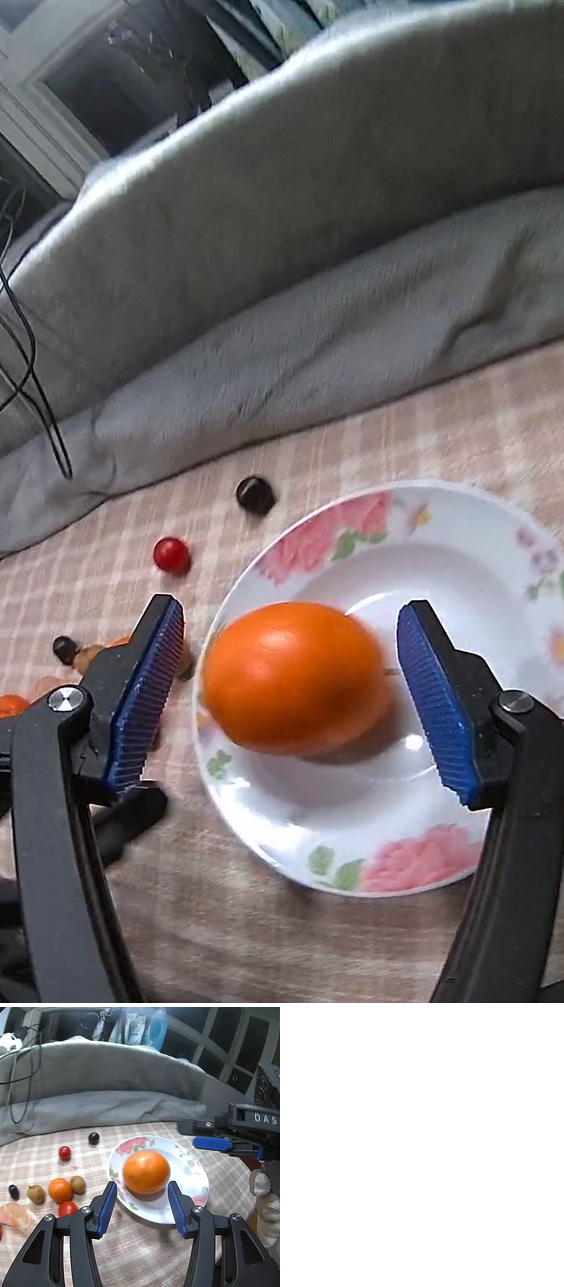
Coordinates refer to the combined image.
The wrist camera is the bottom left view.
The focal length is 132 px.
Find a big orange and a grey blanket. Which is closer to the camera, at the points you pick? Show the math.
Big orange: at (146, 1172), depth: about 16.3 cm
Grey blanket: at (102, 1093), depth: about 29.4 cm
Compare the depths: 16.3 < 29.4
Closer to the camera: big orange
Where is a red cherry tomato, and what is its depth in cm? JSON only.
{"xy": [65, 1153], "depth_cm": 20.6}
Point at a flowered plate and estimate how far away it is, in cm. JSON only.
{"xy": [197, 1183], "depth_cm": 22.0}
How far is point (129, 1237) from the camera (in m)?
0.150
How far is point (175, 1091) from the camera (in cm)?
40.9
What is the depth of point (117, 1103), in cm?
31.4
